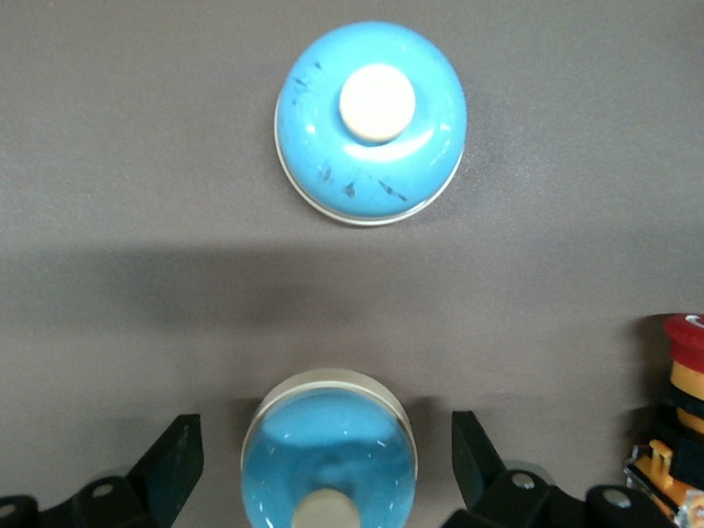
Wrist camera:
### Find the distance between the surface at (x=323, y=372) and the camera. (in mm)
152 mm.

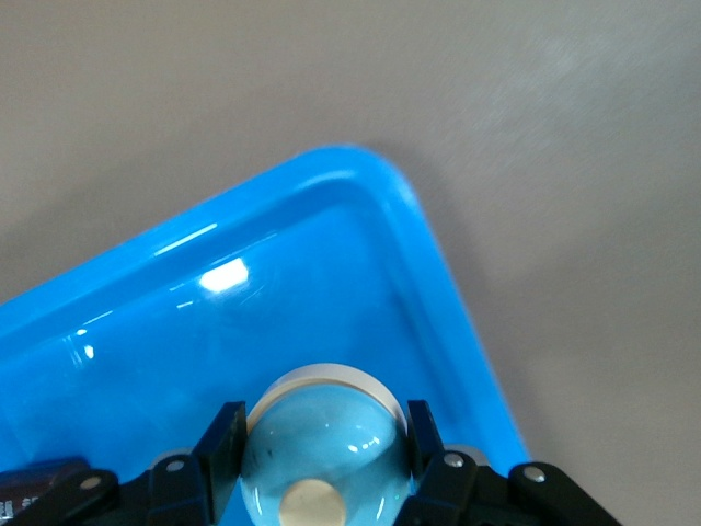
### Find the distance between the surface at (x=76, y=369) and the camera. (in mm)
233 mm.

